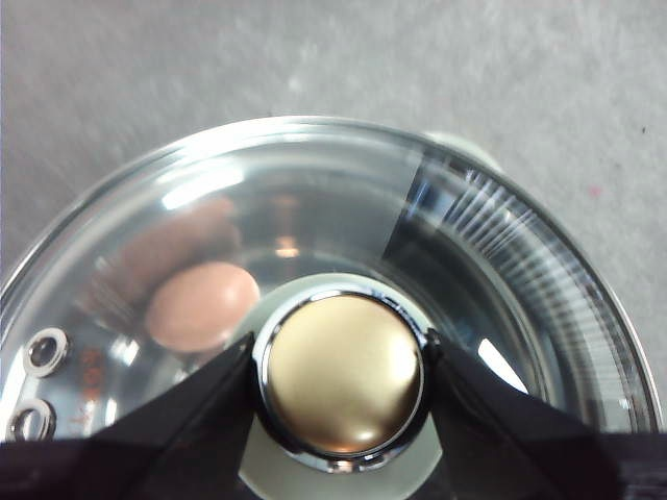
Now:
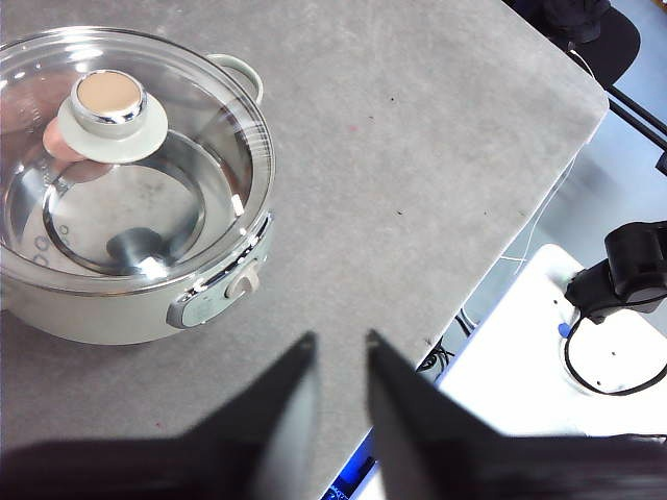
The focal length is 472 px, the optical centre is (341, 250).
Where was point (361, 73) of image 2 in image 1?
[586, 95]
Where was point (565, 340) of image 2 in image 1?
out of view
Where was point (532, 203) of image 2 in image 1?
out of view
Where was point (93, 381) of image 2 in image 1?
out of view
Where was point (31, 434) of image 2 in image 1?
out of view
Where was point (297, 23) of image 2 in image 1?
[478, 34]
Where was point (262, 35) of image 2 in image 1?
[432, 64]
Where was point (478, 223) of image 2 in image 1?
out of view
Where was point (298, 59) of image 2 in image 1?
[490, 91]
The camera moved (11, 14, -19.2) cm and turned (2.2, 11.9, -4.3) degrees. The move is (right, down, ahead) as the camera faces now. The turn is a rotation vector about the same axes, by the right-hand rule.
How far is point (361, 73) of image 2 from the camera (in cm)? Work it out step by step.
In image 1: (586, 95)
Lens distortion: small
With the camera's turn undone = (586, 95) rotated by (-2.2, -11.9, 4.3) degrees = (479, 140)
Parallax in x = 479 - 361 = 118 px
Pixels from centre = 479 - 341 = 138 px
Depth = (focal length × move right - pixels from centre × move ahead) / parallax = (472 × 11 - 138 × (-19.2)) / 118 = (5192 - (-2649.6)) / 118 = 7841.6 / 118 = 66.5 cm
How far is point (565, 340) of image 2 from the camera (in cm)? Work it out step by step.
In image 1: out of view, so can't triangulate
Estimated depth ≈ 59.3 cm
